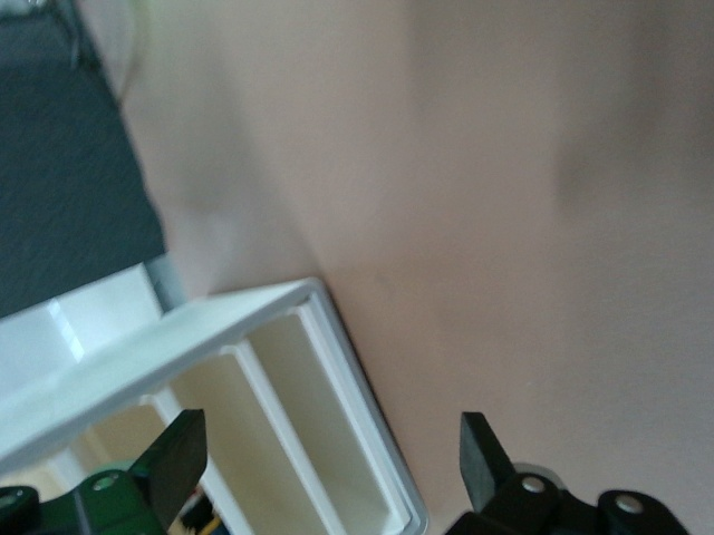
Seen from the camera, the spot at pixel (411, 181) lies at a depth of 263 mm.
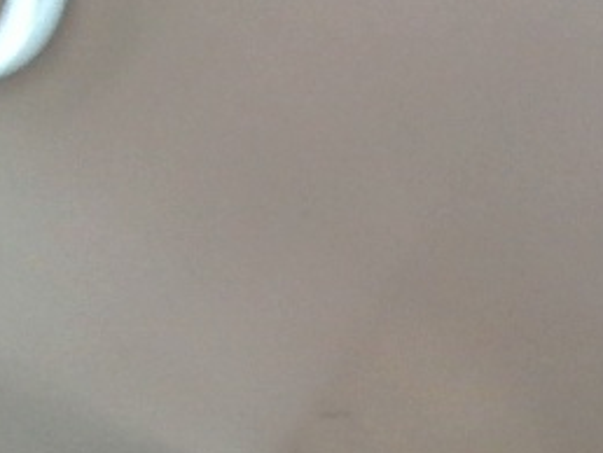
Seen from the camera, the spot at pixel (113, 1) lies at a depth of 422 mm.
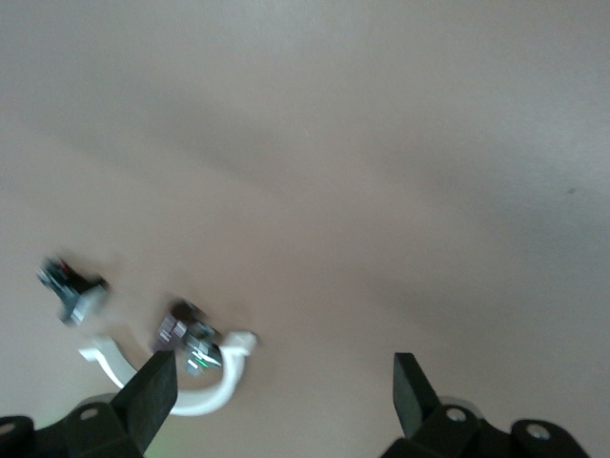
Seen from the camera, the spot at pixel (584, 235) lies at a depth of 284 mm.
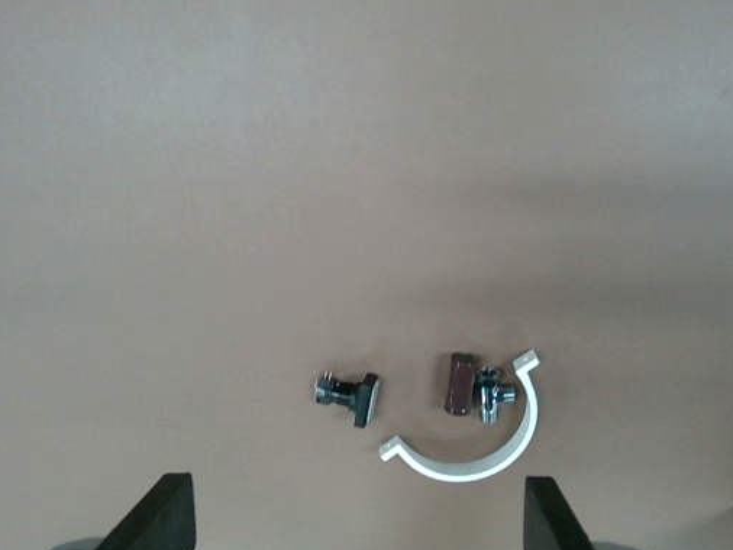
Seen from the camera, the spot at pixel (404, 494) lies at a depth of 631 mm.
